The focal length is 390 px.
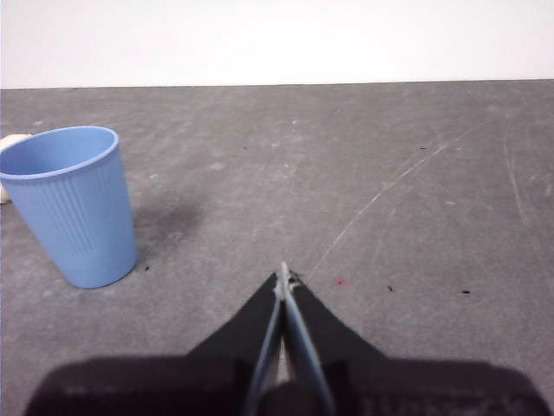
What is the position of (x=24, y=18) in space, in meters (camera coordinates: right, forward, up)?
(-0.474, 0.711, 0.344)

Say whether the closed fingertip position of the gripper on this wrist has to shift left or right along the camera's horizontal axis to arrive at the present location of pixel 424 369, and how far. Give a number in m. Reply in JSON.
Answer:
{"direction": "right", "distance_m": 0.020}

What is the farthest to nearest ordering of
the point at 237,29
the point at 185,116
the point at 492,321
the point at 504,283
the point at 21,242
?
the point at 237,29
the point at 185,116
the point at 21,242
the point at 504,283
the point at 492,321

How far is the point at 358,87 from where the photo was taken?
0.69 metres

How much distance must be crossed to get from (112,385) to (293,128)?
0.52 metres

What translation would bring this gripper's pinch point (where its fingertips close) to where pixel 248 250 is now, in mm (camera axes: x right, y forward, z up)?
(-30, 201, -12)

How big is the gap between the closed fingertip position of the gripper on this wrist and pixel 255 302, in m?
0.03

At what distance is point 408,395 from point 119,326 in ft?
0.86

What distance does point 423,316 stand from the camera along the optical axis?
0.26 m

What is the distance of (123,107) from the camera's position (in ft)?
2.22

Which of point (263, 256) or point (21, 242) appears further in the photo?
point (21, 242)

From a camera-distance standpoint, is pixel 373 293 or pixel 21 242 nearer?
pixel 373 293

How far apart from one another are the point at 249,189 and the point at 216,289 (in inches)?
5.84

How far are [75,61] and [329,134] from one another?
0.54 meters

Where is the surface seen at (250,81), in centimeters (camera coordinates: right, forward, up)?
(-6.3, 73.8, 23.7)

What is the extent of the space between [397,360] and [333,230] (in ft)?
0.96

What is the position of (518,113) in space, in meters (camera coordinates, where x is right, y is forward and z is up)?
(0.324, 0.542, 0.128)

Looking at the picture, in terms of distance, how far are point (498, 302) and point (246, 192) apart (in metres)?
0.25

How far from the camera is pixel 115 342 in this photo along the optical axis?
0.26 metres

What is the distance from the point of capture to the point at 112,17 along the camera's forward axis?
2.283 feet

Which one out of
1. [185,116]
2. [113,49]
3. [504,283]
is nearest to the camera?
[504,283]

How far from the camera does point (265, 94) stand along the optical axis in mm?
687

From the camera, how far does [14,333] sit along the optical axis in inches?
10.73

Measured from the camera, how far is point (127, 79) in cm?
76.4

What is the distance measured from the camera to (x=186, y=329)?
0.27 m

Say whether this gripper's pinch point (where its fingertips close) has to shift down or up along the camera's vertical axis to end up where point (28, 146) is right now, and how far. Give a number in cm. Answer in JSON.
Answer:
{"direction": "up", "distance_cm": 6.9}
